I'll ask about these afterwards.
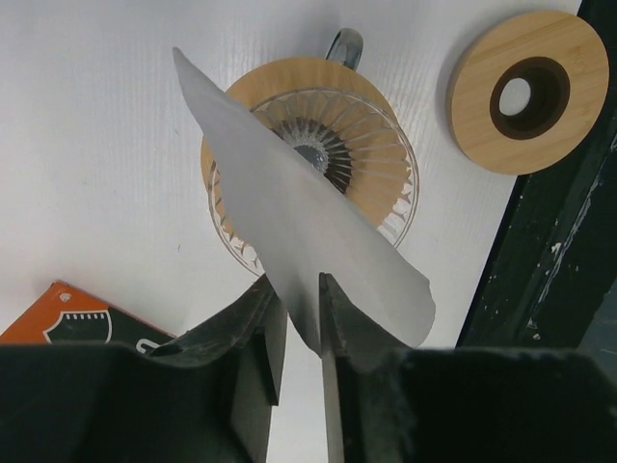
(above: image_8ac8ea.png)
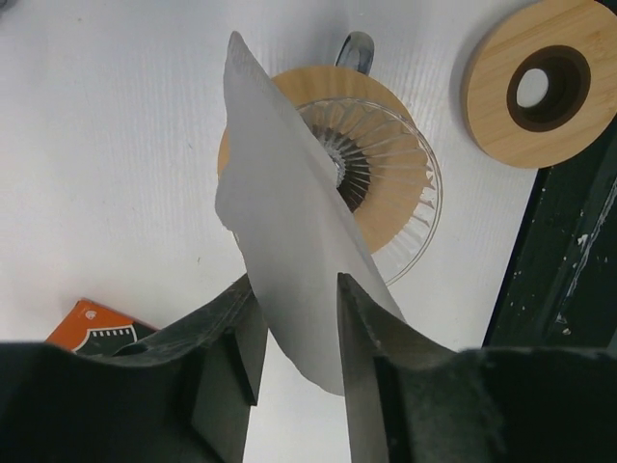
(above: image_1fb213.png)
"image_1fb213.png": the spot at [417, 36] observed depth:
283 millimetres
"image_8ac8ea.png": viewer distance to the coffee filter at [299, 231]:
123 millimetres
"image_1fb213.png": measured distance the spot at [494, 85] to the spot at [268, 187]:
241 millimetres
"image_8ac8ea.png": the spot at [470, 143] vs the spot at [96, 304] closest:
the spot at [470, 143]
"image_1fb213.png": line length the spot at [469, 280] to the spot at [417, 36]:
230 millimetres
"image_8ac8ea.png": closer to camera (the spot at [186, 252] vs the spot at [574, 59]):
the spot at [574, 59]
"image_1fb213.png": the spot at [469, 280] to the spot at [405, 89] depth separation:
78 millimetres
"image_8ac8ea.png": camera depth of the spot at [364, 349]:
74 millimetres
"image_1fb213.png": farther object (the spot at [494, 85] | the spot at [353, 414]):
the spot at [494, 85]
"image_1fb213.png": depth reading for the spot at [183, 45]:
282 millimetres
